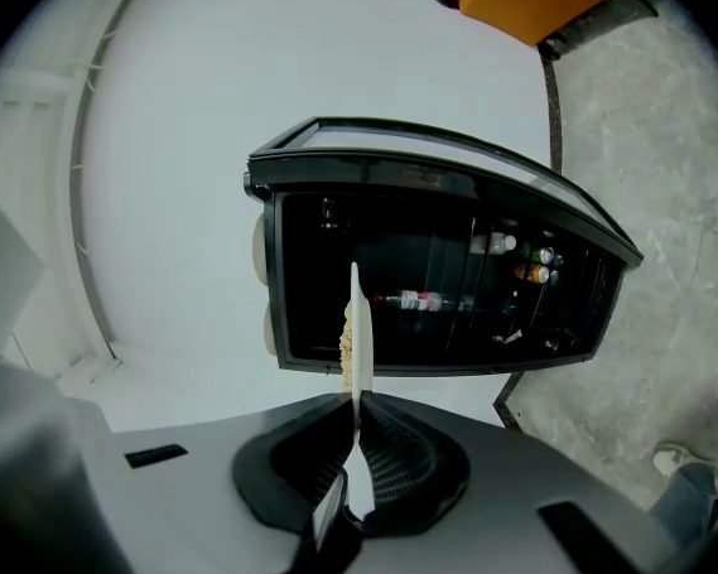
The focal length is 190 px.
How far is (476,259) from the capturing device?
23.77 inches

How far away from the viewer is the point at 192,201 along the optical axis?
1.895 ft

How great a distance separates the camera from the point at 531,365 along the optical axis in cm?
37.7

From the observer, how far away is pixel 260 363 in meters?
0.79

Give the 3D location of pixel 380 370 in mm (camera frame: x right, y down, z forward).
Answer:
(45, 174, 375)

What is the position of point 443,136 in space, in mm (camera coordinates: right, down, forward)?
(237, -428, 440)

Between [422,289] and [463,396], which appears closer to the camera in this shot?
[422,289]

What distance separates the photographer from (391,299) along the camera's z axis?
61.0 cm

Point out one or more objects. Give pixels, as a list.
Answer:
- plate (356, 305)

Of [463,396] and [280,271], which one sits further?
[463,396]

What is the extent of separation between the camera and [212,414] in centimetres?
75.3

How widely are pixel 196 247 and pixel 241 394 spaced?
784 mm

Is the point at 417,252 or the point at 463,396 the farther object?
the point at 463,396

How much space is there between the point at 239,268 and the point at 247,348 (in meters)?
0.37

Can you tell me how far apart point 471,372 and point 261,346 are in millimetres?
796

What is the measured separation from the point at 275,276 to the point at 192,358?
1.01 metres

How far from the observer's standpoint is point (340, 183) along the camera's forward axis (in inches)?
10.86

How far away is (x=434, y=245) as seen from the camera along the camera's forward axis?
596 millimetres
